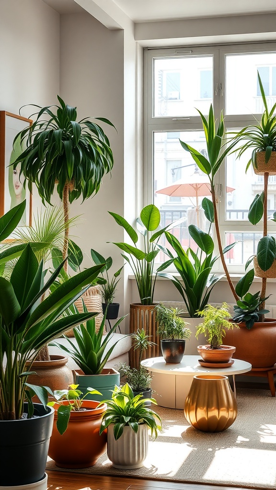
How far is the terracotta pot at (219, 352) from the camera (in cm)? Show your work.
Edge pixels: (197, 351), (235, 351)
True span ≈ 25.2 cm
Span in the image = 235 - 197 = 38 px
Focal length ≈ 560 px
Depth = focal length * true span / span in the image = 560 * 25.2 / 38 = 371.4 cm
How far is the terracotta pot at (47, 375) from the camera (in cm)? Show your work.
Edge pixels: (27, 380), (73, 380)
True span ≈ 24.8 cm
Span in the image = 73 - 27 = 46 px
Depth = focal length * true span / span in the image = 560 * 24.8 / 46 = 301.9 cm
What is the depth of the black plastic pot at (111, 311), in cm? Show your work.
Edge pixels: (112, 302), (112, 320)
True span ≈ 14.6 cm
Span in the image = 320 - 302 = 18 px
Depth = focal length * true span / span in the image = 560 * 14.6 / 18 = 454.2 cm
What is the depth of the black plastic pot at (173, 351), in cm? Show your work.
Edge pixels: (160, 347), (185, 347)
True span ≈ 16.8 cm
Span in the image = 185 - 160 = 25 px
Depth = focal length * true span / span in the image = 560 * 16.8 / 25 = 376.3 cm
